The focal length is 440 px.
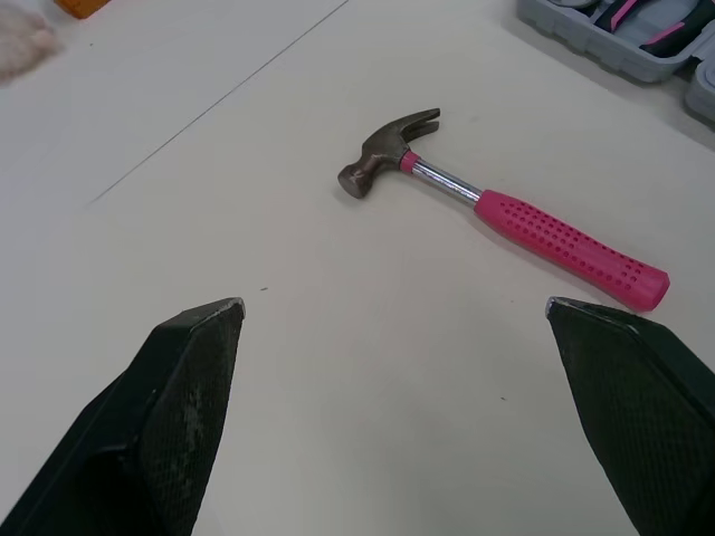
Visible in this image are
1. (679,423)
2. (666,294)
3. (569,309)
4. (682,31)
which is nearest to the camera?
(679,423)

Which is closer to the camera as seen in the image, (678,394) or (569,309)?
(678,394)

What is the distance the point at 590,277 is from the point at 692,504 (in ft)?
0.583

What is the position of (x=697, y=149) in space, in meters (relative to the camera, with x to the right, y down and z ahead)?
(0.188, -0.067, 0.244)

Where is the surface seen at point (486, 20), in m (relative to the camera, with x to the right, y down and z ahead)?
(0.087, -0.173, 0.303)

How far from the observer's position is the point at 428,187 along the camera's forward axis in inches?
10.24

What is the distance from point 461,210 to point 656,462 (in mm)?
196

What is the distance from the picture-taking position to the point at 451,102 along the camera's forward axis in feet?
0.922

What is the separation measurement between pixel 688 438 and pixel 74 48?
1.520ft

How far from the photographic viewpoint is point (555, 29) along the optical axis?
0.937 feet

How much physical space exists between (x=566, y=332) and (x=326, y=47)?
29.5 centimetres

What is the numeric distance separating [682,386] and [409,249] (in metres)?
0.188

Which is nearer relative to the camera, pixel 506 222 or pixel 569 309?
pixel 569 309

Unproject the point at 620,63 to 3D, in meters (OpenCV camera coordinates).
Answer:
(0.159, -0.127, 0.267)

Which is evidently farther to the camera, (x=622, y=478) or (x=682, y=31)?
(x=682, y=31)

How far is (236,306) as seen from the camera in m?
0.096

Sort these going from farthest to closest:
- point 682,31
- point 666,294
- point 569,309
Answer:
point 682,31 > point 666,294 > point 569,309

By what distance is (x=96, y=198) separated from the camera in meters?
0.298

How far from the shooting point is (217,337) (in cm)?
8.2

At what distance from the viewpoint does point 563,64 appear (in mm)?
278

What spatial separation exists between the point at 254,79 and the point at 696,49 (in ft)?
0.922

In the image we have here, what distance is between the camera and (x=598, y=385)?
8.2 cm

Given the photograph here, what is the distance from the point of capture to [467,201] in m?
0.250
